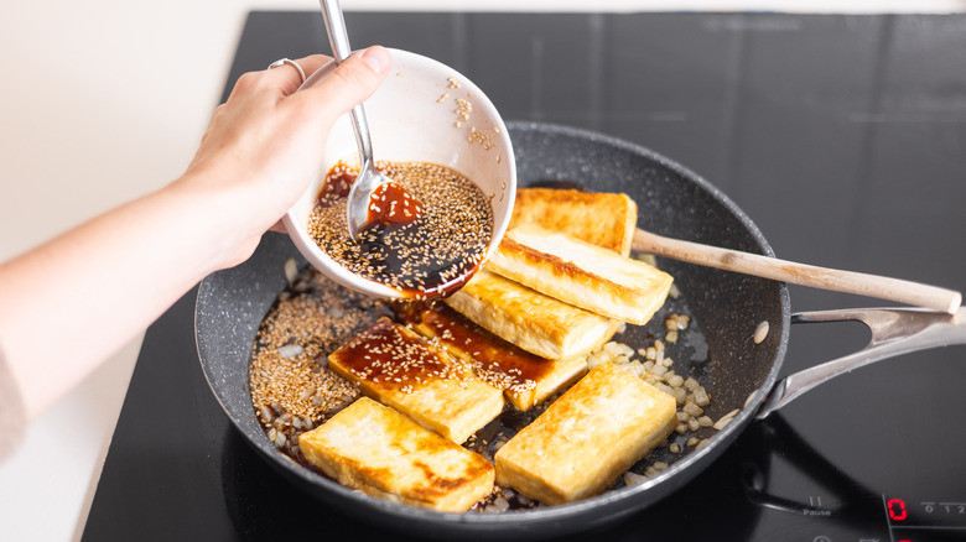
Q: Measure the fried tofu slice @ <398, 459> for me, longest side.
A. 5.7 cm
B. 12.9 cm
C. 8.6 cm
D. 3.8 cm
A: C. 8.6 cm
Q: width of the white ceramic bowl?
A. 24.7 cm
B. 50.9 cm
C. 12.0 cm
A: C. 12.0 cm
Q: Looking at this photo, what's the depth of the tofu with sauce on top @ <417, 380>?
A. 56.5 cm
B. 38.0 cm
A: A. 56.5 cm
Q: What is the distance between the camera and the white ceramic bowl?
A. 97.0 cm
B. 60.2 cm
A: B. 60.2 cm
